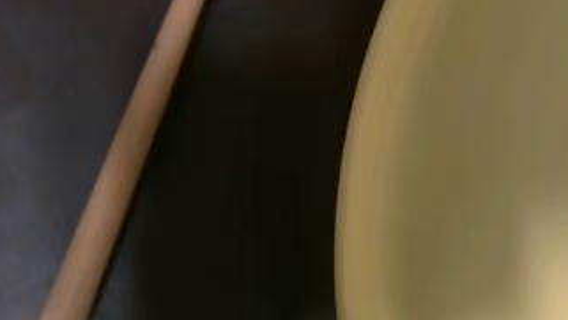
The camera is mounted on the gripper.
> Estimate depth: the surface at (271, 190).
3.8 inches
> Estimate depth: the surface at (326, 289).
3.9 inches
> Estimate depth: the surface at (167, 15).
3.6 inches
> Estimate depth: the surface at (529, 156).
3.7 inches
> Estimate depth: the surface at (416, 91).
3.6 inches
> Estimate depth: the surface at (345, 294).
3.7 inches
